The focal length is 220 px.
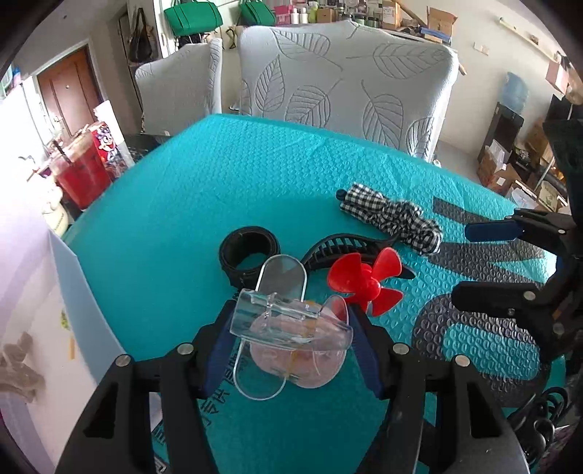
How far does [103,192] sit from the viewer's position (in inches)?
9.21

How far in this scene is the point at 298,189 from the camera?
0.209 m

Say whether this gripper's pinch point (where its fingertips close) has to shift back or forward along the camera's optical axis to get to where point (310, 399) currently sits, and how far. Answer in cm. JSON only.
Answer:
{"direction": "back", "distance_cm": 2.4}

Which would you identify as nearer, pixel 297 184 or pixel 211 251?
pixel 211 251

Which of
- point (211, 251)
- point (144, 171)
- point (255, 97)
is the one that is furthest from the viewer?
point (255, 97)

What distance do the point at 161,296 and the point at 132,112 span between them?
128.39 inches

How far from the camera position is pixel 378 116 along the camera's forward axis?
334 millimetres

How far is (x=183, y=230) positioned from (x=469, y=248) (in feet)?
0.869

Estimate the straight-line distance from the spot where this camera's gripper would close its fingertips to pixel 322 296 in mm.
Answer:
26

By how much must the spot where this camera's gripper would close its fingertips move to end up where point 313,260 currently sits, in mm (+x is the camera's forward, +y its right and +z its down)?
(16, 16, -26)

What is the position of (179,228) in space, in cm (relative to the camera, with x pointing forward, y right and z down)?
(18.8, -10.2, -1.7)

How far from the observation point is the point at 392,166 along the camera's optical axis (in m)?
0.223

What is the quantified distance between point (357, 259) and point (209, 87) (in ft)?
2.074

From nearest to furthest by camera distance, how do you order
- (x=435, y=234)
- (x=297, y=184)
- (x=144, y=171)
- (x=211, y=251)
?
(x=435, y=234), (x=211, y=251), (x=297, y=184), (x=144, y=171)

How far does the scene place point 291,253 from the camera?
0.168 meters

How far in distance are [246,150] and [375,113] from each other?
25.7 centimetres

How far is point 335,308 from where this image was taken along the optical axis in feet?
0.361

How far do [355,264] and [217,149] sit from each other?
0.233 metres

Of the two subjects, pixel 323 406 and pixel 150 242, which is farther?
pixel 150 242

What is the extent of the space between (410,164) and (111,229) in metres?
0.354

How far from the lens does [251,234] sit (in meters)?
0.150

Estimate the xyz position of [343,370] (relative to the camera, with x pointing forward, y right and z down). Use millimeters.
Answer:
(115, 31, 73)

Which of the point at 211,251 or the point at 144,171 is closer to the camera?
the point at 211,251

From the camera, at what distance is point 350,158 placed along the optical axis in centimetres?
23.2

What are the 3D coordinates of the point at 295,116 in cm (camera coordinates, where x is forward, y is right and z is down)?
(38.8, 1.1, -25.5)

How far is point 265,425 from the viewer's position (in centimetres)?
9.7

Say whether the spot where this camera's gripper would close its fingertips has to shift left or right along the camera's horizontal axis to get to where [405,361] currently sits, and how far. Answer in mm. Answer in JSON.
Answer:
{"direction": "right", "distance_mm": 42}
